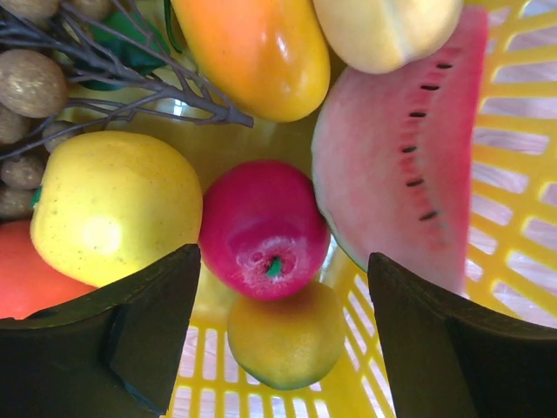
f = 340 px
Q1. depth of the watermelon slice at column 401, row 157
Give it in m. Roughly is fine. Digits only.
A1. 0.15

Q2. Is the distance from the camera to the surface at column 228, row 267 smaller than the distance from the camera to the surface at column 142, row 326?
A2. no

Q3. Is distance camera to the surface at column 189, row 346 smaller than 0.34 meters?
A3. yes

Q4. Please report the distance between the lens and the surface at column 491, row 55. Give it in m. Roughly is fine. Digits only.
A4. 0.17

